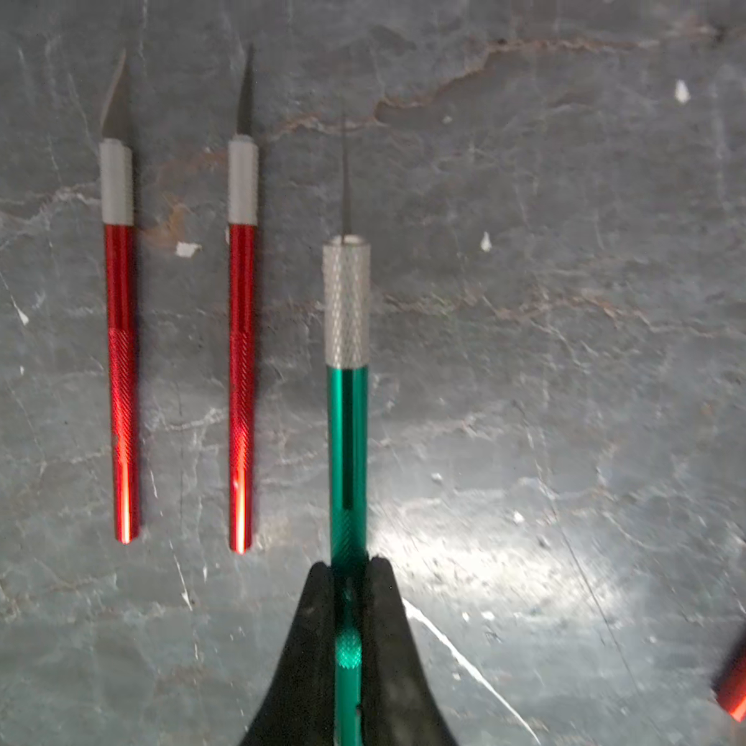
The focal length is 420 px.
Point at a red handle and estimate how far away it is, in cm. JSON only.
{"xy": [117, 234], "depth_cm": 11.8}
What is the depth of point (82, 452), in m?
0.14
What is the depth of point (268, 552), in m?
0.14
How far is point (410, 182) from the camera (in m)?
0.11
